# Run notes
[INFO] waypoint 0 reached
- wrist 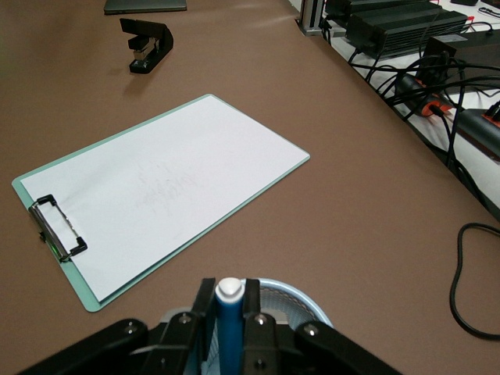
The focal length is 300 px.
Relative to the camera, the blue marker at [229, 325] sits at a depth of 14.5 centimetres.
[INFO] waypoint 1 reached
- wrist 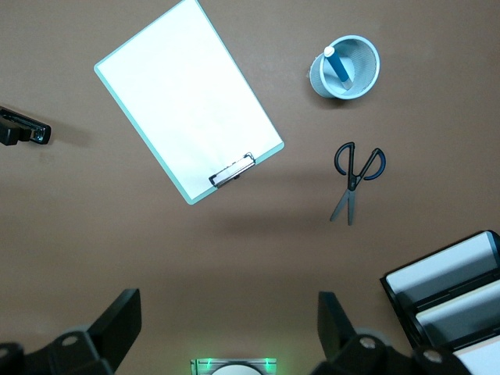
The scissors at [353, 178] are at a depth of 58.1 centimetres.
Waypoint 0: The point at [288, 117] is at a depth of 47.5 centimetres.
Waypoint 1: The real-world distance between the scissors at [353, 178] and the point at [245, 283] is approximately 31.0 centimetres.
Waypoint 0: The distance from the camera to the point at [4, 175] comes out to 37.4 centimetres.
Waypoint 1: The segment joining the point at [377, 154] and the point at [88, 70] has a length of 55.9 centimetres.
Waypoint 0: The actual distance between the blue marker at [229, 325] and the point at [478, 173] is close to 42.9 centimetres.
